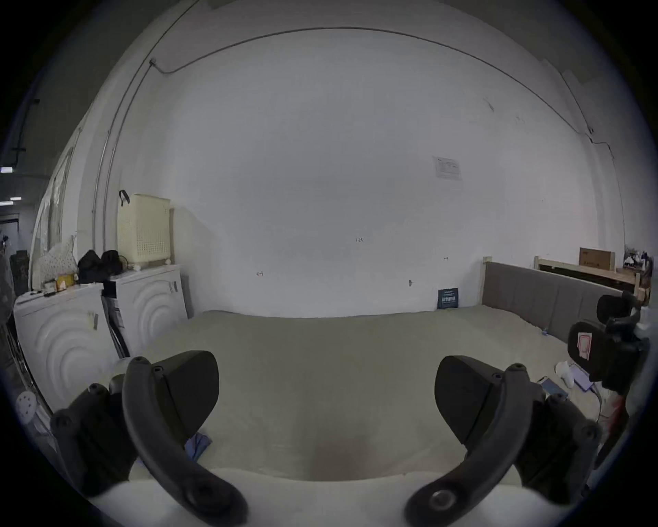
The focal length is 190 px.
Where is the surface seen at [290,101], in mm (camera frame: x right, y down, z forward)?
(-278, -1169, 1056)

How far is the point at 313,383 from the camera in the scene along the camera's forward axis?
555mm

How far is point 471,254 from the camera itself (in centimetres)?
116.9

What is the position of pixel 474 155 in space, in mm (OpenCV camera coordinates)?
(1135, -849, 1081)

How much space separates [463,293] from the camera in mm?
1197

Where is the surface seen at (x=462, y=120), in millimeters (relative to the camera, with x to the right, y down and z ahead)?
(1082, -1170, 1043)

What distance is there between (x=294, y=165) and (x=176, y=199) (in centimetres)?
98.2

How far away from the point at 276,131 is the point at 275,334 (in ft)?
4.16

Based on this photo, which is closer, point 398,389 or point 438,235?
point 398,389

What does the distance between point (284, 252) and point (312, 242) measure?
0.606 ft

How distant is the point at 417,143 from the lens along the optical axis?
42.93 inches

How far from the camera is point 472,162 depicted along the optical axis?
109.0 cm

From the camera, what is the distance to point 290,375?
23.26 inches

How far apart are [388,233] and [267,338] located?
91.5 cm

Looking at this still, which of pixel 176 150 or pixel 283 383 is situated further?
pixel 176 150

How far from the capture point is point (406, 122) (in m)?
1.07

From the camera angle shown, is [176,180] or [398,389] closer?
[398,389]

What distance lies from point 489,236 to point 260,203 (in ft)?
5.50

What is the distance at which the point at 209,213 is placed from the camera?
117.1 centimetres

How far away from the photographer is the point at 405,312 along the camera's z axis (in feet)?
3.98

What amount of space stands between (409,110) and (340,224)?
1027mm
